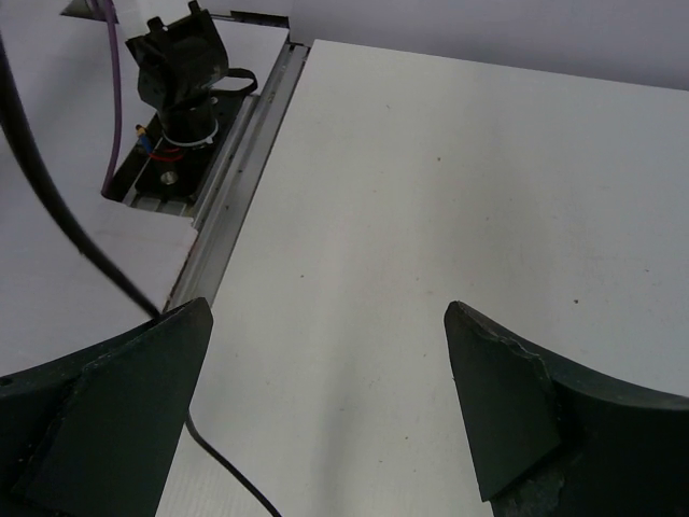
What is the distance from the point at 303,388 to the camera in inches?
13.92

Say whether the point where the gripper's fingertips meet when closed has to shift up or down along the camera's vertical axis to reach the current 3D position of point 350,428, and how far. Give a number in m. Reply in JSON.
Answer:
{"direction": "down", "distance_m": 0.114}

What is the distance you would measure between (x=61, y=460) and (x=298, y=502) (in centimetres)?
27.0

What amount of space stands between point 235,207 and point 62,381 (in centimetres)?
41.0

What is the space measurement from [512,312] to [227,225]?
30.7 cm

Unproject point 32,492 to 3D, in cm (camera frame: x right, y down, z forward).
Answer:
(-5.1, 3.7, 6.9)

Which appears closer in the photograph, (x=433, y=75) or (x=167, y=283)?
(x=167, y=283)

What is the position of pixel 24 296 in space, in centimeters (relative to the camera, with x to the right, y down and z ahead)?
(-29.7, 2.9, 38.6)

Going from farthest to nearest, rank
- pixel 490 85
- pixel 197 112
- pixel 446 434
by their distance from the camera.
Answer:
1. pixel 490 85
2. pixel 197 112
3. pixel 446 434

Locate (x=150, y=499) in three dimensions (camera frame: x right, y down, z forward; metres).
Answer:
(-0.050, 0.060, 0.106)

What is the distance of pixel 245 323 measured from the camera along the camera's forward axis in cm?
38.5

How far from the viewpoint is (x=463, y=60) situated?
67.7cm

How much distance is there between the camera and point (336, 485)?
1.027ft

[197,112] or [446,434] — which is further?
[197,112]

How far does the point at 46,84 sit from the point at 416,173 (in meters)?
0.52

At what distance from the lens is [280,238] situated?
1.460ft

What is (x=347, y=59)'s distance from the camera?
25.83 inches

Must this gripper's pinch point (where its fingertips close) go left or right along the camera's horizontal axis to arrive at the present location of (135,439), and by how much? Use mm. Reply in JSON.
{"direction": "left", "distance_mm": 43}

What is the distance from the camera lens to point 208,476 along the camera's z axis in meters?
0.31

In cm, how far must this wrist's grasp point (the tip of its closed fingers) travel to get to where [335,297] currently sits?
25.8

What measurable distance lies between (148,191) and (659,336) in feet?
1.80

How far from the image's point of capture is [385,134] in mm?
556

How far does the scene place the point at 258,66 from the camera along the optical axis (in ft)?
2.06

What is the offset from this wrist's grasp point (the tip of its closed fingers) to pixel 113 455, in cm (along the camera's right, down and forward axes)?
(-4.3, 2.4, -6.0)

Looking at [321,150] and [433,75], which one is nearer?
[321,150]

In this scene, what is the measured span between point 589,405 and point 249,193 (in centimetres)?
45.8

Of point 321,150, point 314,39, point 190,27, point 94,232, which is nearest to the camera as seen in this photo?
point 190,27
